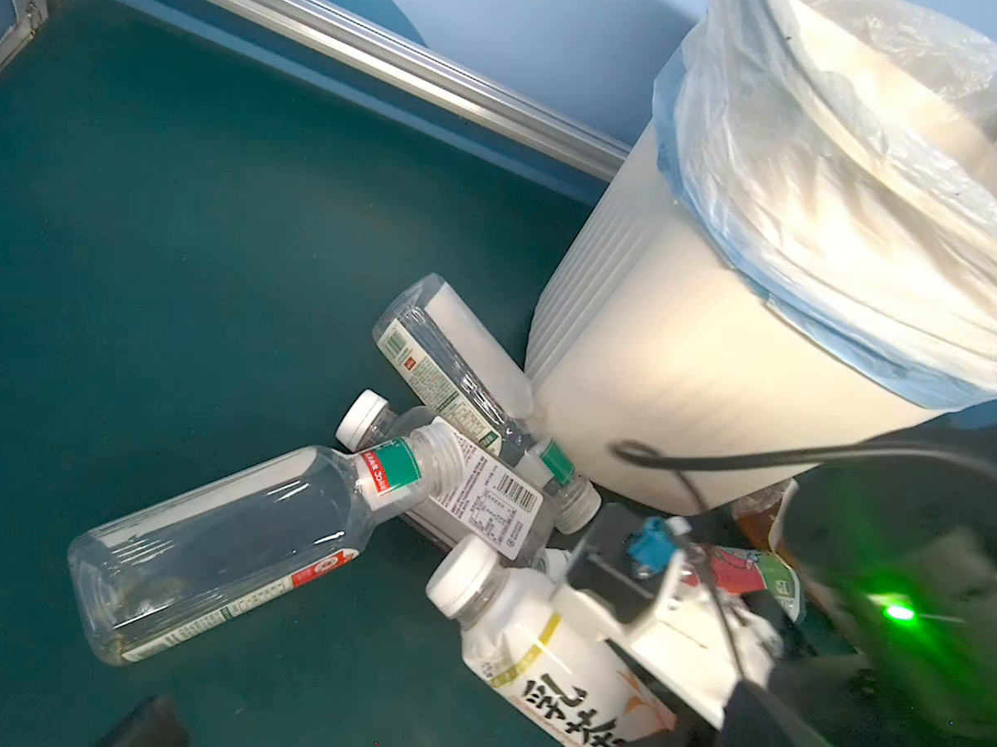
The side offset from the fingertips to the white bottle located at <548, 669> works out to 2.0 inches to the right.
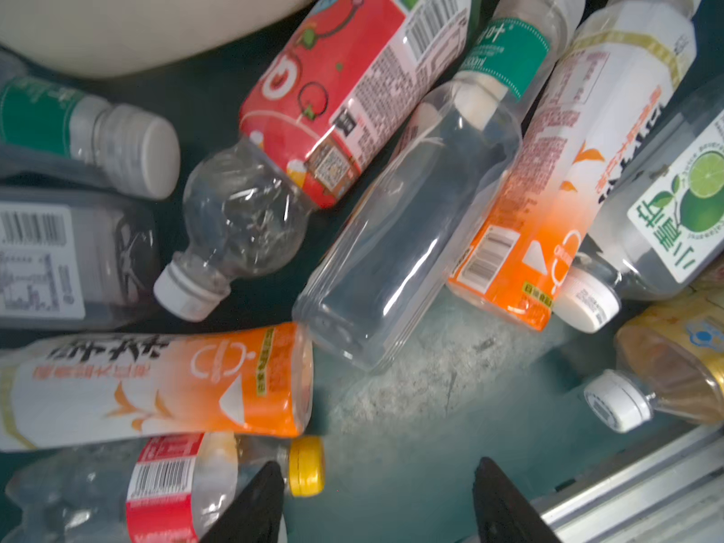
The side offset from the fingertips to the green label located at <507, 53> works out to 2.5 inches to the right.
